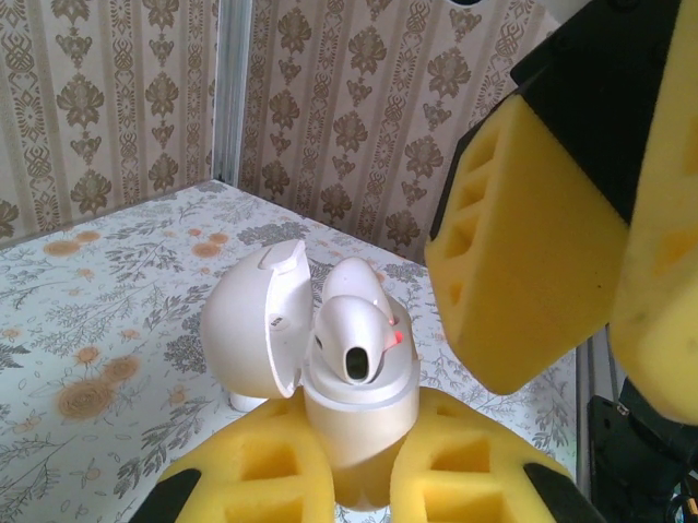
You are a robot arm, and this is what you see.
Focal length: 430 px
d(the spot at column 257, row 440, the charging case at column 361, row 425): 0.7in
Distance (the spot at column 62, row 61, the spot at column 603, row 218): 26.6in
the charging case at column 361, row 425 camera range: 2.6in
